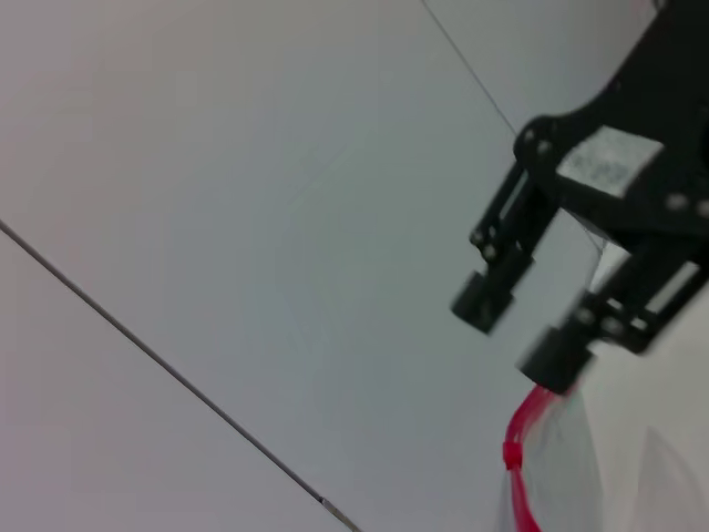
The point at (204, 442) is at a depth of 40 cm.
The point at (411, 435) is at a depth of 51 cm.
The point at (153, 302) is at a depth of 40 cm.
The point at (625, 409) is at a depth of 54 cm.
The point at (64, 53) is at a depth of 38 cm.
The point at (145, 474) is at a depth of 38 cm.
